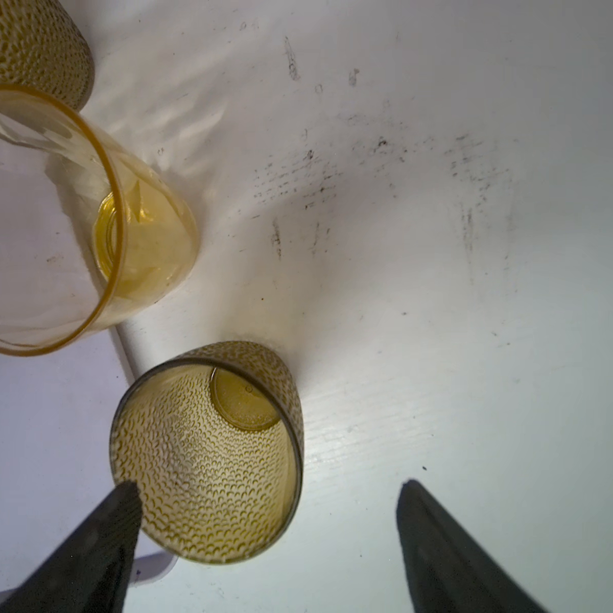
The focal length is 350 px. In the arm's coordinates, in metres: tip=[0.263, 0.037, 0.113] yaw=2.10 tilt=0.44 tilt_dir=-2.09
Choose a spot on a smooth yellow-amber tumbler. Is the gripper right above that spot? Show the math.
Smooth yellow-amber tumbler: pixel (48, 262)
Going straight down, the gripper lands at: (307, 380)
Gap right in the picture ~ -0.121 m
Gap up in the picture ~ 0.061 m
Picture right, in the arm's axes = (cos(yaw), sin(yaw)) = (cos(2.10), sin(2.10)) = (-0.505, 0.863)
Picture up, in the arm's axes = (-sin(yaw), cos(yaw)) = (-0.863, -0.505)
Move = gap right * picture right + gap up * picture up = -0.121 * (-0.505, 0.863) + 0.061 * (-0.863, -0.505) = (0.008, -0.135) m
Target = tip + move = (0.263, 0.037) + (0.008, -0.135) = (0.271, -0.098) m
Length of the move = sqrt(0.008**2 + (-0.135)**2) = 0.135 m
Lined up (within 0.02 m)? 0.135 >= 0.02, so no
